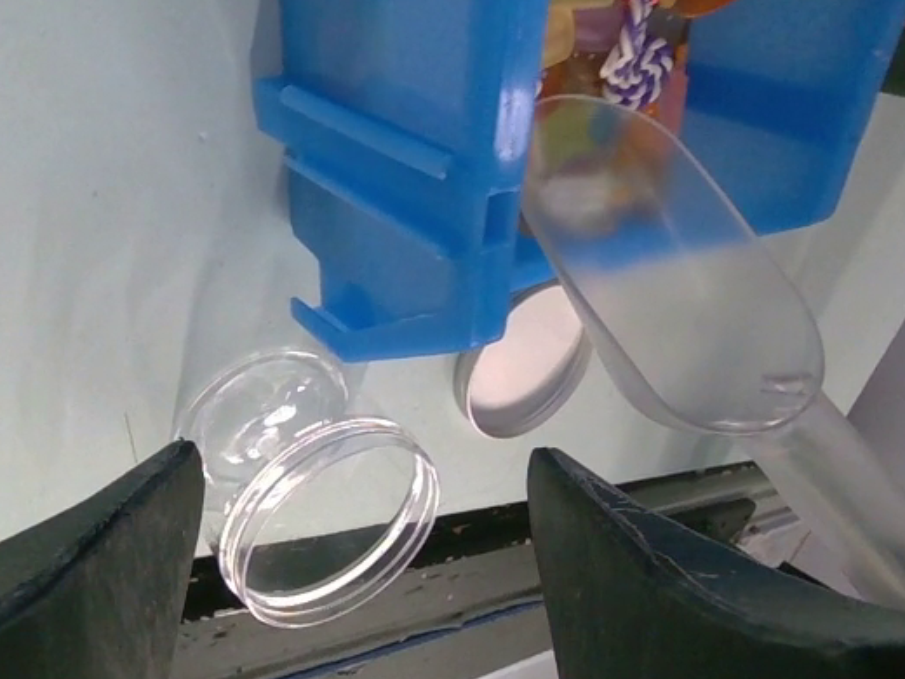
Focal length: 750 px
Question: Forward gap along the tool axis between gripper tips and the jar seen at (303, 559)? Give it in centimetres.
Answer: 7.5 centimetres

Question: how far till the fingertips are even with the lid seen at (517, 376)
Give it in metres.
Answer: 0.155 metres

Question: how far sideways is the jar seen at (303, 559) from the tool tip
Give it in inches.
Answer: 1.2 inches to the left

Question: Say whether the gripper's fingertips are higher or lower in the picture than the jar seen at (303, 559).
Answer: higher

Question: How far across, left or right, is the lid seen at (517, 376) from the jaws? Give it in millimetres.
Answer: 76 millimetres to the right

